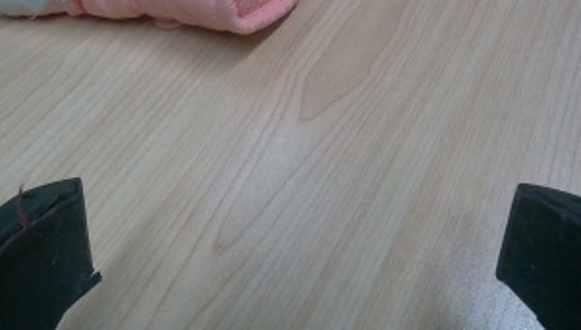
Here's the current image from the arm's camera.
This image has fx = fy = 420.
The surface at (406, 242) appears at a camera distance of 5.0 inches.
The surface at (37, 222) appears at a camera distance of 2.8 inches.
The surface at (456, 309) appears at a camera distance of 4.5 inches.
The surface at (479, 205) appears at a camera distance of 5.2 inches.
The surface at (136, 217) appears at a camera distance of 5.6 inches.
The surface at (151, 78) appears at a camera distance of 7.3 inches.
